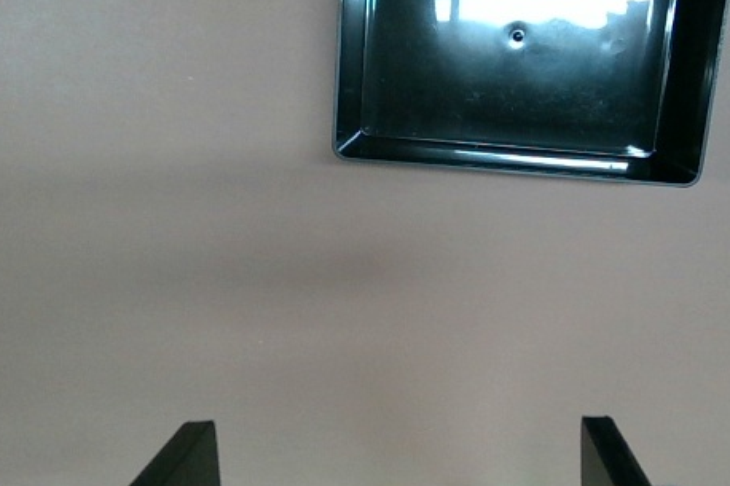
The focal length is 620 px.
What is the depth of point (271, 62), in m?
0.614
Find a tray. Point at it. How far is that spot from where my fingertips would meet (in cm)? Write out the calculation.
Where the fingertips would meet: pixel (400, 429), depth ≈ 16.4 cm
Tray: pixel (534, 18), depth ≈ 60.0 cm
Ahead = object depth - fingertip depth = 60.0 - 16.4 = 43.6 cm
Right of the fingertips ≈ 10.2 cm
Down from the fingertips ≈ -24.2 cm
Straight-line distance = √(ahead² + right² + down²) = √(43.6² + 10.2² + (-24.2)²) = 50.9 cm
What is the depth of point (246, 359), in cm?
68.8
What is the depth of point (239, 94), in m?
0.621
